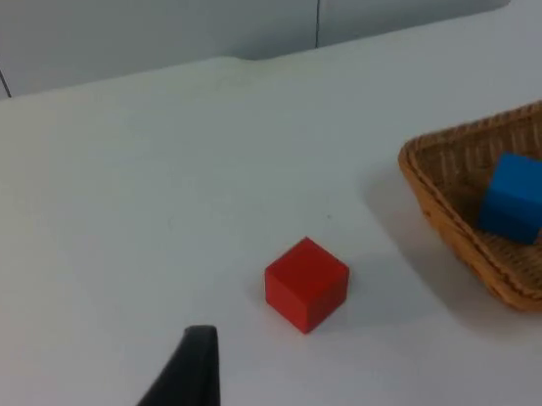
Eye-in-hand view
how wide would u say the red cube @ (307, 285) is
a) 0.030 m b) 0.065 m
b
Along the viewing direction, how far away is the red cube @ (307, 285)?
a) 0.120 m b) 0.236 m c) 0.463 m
c
